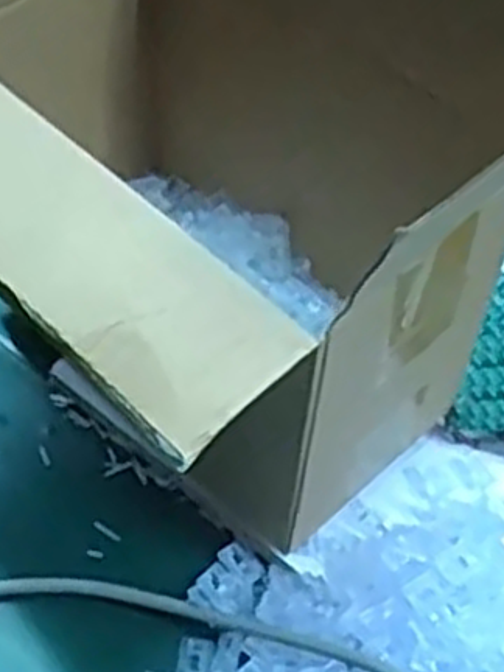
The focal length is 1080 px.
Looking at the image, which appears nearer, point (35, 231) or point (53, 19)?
point (35, 231)

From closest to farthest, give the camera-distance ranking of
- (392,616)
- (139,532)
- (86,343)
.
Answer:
(86,343) < (392,616) < (139,532)

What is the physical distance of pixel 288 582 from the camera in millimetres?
506

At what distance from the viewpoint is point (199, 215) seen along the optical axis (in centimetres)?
59.6

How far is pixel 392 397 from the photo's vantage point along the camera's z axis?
47.5 centimetres

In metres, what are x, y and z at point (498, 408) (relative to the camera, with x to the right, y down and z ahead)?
(0.124, 0.037, 0.560)

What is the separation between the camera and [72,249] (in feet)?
1.32

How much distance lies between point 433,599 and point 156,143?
289 millimetres

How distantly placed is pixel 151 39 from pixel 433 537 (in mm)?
284

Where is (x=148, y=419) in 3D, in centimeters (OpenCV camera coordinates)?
(-3.5, 2.8, 36.6)

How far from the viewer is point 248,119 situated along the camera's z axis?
596 mm

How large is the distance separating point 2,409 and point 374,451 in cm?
19.5

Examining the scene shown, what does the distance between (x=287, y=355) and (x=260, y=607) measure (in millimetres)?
173

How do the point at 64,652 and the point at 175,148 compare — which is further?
the point at 175,148

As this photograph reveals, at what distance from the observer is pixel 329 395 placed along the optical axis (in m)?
0.41

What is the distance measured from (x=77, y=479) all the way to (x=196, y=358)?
0.608 feet

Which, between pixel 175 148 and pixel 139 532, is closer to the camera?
pixel 139 532

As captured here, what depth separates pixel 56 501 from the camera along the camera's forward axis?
0.53 m

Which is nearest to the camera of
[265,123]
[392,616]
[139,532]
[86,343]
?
[86,343]

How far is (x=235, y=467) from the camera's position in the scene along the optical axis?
542 millimetres

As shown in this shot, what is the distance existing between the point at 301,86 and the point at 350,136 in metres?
0.04

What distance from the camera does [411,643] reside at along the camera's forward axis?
0.47 metres

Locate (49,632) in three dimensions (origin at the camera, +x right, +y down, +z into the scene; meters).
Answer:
(-0.094, 0.137, 0.489)
